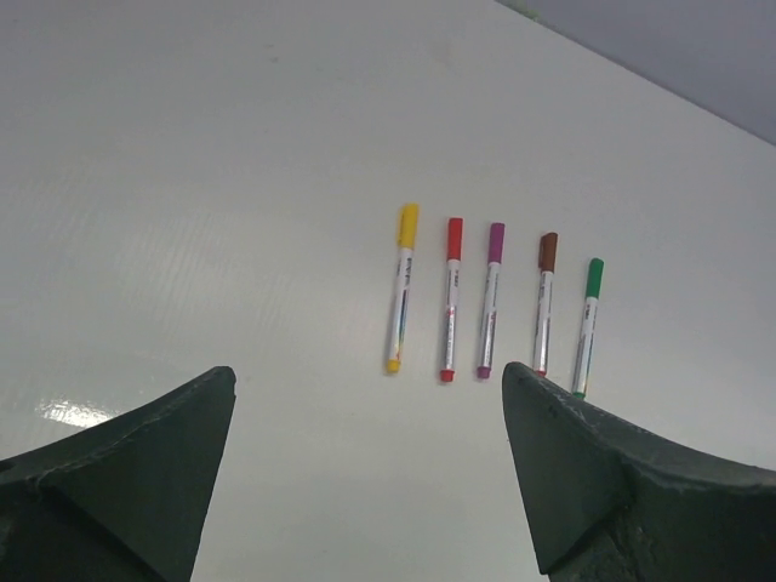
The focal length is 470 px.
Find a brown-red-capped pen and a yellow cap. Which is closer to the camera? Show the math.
Brown-red-capped pen: at (548, 245), depth ≈ 42.8 cm
Yellow cap: at (408, 223), depth ≈ 38.4 cm
Depths: 38.4 < 42.8
Closer: yellow cap
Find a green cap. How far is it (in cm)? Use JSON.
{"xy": [597, 266], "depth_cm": 44.7}
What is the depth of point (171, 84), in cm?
36.0
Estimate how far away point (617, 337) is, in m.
0.431
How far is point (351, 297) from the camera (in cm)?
35.4
